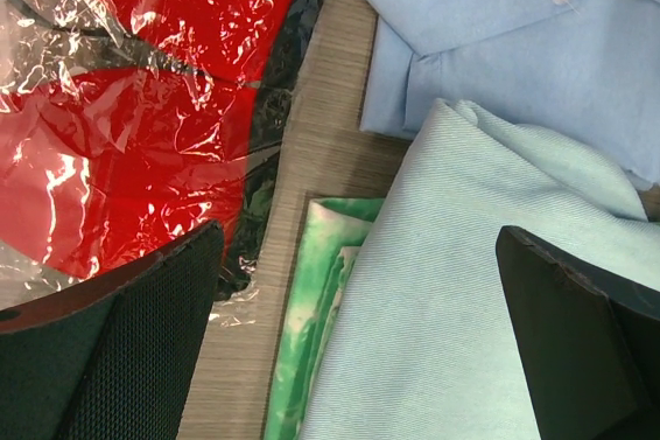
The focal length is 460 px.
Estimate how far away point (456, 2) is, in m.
0.26
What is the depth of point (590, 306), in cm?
9.0
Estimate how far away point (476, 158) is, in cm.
23.3
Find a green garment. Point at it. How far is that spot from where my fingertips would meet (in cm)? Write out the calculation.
Where the fingertips would meet: pixel (363, 230), depth ≈ 14.9 cm
Green garment: pixel (338, 223), depth ≈ 26.7 cm
Ahead = object depth - fingertip depth = 26.7 - 14.9 = 11.8 cm
Right of the fingertips ≈ -1.7 cm
Down from the fingertips ≈ 1.0 cm
Total distance = sqrt(ahead^2 + right^2 + down^2) = sqrt(11.8^2 + (-1.7)^2 + 1.0^2) = 12.0 cm
